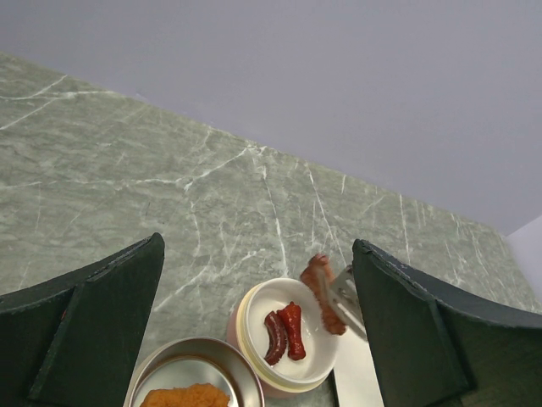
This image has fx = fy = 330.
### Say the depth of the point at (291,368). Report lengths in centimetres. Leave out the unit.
35.2

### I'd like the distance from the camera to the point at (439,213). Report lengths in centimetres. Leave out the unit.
75.4

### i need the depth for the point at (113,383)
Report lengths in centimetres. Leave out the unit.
10.4

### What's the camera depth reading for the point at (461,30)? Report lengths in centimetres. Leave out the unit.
48.8

